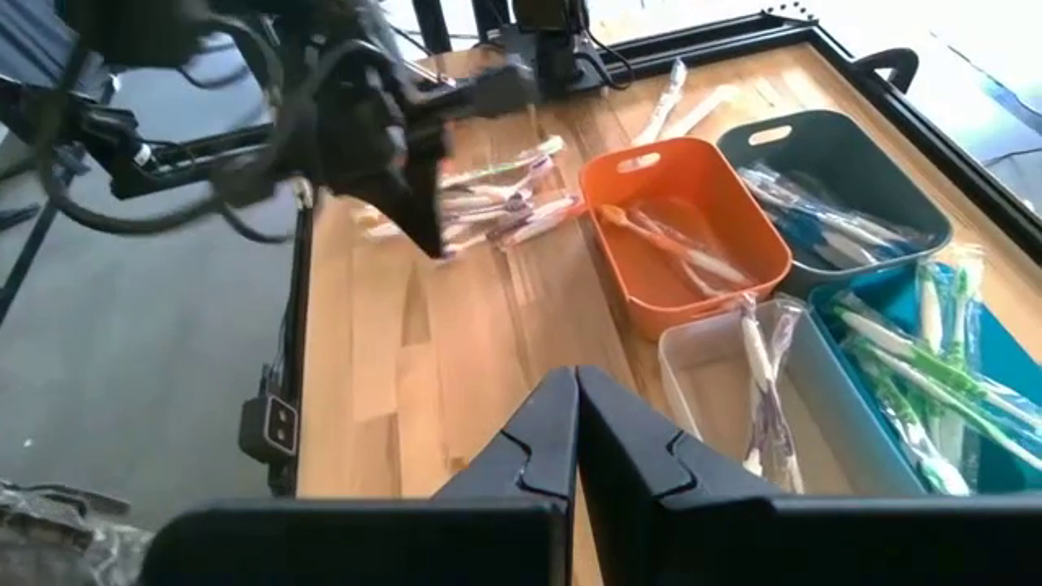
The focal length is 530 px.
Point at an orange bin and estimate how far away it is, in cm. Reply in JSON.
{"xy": [674, 173], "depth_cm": 57.9}
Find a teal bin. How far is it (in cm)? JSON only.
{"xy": [884, 290], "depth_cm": 46.1}
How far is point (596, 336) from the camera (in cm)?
51.8
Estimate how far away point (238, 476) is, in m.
1.392
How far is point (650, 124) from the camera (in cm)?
68.4
